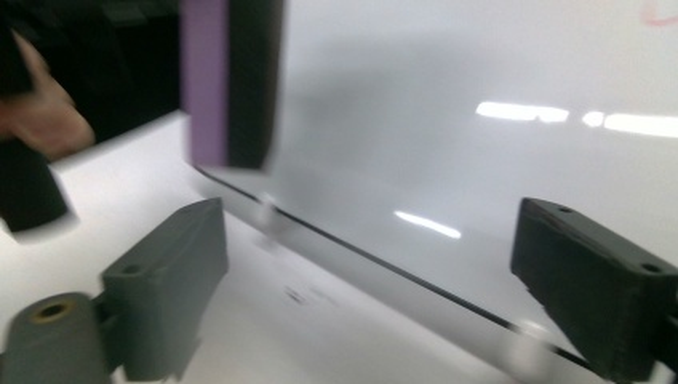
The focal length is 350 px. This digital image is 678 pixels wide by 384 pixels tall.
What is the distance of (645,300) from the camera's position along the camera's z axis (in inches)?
2.40

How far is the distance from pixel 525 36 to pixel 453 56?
1.26 inches

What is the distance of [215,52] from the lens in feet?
0.361

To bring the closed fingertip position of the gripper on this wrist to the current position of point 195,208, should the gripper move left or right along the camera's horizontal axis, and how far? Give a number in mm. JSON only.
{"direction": "left", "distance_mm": 45}

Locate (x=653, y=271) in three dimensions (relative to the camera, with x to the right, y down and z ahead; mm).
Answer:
(57, 14, 62)

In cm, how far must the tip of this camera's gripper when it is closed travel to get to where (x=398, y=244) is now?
7.2

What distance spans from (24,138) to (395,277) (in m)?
0.191

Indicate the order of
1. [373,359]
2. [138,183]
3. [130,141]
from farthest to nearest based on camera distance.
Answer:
1. [130,141]
2. [138,183]
3. [373,359]

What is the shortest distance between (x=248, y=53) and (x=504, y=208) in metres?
0.120

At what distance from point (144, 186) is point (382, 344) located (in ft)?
0.945

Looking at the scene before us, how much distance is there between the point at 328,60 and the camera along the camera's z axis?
0.221m

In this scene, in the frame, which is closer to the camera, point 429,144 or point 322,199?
point 429,144

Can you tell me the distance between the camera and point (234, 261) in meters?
0.241

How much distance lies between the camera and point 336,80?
0.215 metres

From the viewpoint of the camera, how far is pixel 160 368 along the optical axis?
0.211 ft

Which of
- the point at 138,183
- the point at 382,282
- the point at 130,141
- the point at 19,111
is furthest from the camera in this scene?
the point at 130,141

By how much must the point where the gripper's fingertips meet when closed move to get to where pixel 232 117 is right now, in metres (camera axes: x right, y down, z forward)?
(-0.044, -0.031, 0.004)

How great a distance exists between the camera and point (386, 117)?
0.190 meters

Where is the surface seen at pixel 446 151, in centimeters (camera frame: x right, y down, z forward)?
(5.2, -2.0, 16.8)

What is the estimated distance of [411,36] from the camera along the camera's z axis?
0.187 metres

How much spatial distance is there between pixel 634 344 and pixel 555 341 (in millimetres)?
81

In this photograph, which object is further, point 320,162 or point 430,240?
point 320,162

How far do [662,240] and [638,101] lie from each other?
51 millimetres

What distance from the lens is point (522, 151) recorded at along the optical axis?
14.9 centimetres

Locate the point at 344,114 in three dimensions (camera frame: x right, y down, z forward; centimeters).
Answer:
(0.4, -4.6, 20.8)

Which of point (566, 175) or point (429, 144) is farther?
point (429, 144)

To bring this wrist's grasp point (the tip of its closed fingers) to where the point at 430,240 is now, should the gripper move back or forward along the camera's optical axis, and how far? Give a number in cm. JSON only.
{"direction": "forward", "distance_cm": 5.6}
